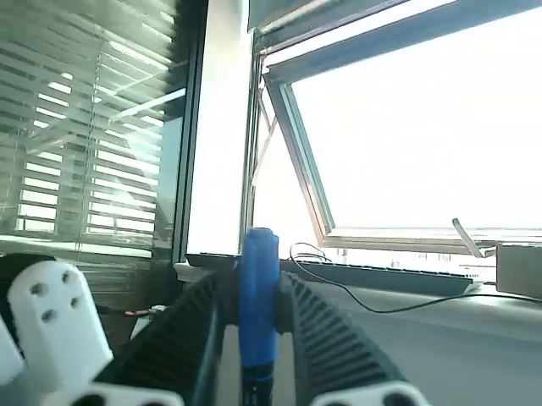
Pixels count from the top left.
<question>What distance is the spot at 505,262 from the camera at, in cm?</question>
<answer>42.6 centimetres</answer>
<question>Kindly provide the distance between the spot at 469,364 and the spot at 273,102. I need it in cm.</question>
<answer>93.9 centimetres</answer>
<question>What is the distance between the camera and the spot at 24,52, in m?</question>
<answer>0.724 metres</answer>
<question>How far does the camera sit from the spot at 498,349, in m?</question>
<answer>0.391 metres</answer>
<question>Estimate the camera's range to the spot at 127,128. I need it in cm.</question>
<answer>87.1 centimetres</answer>
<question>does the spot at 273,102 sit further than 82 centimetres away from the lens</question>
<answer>Yes</answer>
